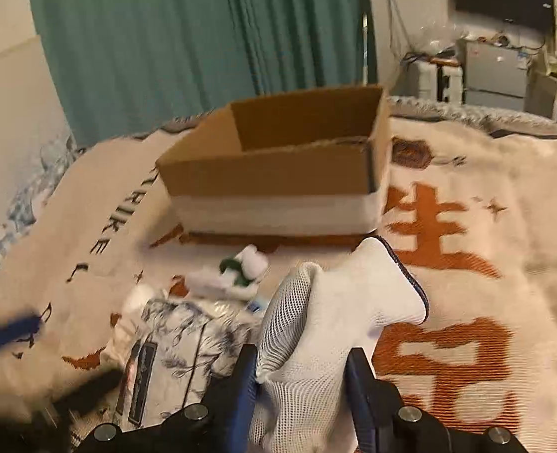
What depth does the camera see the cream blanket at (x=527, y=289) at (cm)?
about 20.8 centimeters
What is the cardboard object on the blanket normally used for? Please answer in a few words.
Storing or transporting items
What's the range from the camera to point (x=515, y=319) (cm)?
about 17.0 centimeters
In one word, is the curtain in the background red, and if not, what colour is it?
Green
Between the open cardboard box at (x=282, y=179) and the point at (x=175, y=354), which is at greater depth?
the open cardboard box
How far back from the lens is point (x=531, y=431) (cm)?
about 10.5 centimeters
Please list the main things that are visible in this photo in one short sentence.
The photo shows an open box, a patterned blanket, a white cloth item, a curtain and dark gripper fingers.
